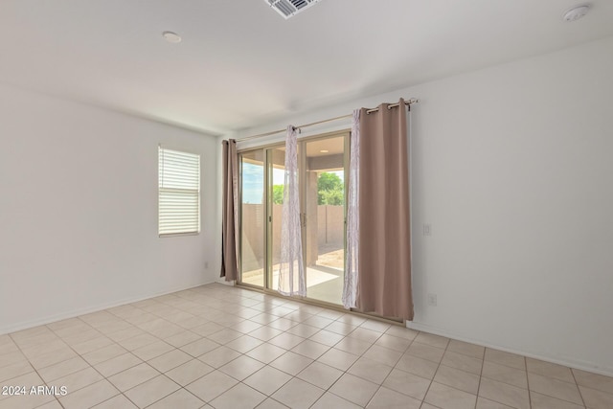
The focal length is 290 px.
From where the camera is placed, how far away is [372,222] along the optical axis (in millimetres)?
3320

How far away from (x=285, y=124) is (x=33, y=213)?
3252 millimetres

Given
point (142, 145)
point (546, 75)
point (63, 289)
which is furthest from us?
point (142, 145)

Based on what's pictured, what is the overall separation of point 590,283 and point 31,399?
4.31 m

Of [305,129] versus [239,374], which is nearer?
[239,374]

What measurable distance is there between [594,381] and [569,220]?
1.24m

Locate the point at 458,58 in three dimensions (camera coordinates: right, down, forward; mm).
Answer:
(1370, -1314, 2594)

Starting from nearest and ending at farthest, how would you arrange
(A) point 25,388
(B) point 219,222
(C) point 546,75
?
1. (A) point 25,388
2. (C) point 546,75
3. (B) point 219,222

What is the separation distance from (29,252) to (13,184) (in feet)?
2.52

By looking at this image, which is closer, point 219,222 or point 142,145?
point 142,145

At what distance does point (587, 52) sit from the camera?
236 centimetres

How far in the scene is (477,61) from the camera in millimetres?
2648

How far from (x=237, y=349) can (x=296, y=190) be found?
208 centimetres

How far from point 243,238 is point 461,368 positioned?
11.4 ft

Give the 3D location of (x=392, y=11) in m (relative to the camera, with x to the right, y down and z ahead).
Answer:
(0.58, -1.31, 1.95)

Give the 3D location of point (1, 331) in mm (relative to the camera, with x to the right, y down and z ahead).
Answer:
(-3202, 1337, 3018)

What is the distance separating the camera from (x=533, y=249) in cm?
256

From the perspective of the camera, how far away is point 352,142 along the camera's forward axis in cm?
344

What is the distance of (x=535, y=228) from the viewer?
255 cm

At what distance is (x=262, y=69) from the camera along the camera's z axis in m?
2.76

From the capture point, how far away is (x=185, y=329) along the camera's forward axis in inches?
124

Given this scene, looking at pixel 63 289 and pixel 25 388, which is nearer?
pixel 25 388

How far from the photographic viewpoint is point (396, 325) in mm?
3252
